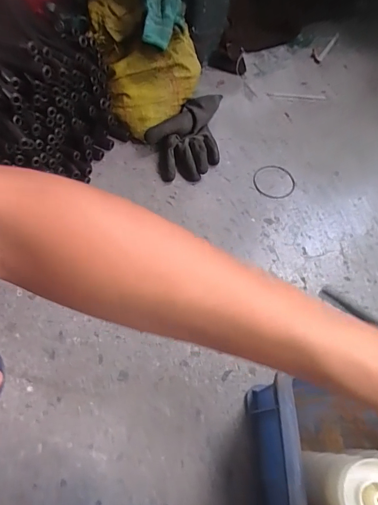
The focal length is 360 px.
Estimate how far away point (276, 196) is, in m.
0.64
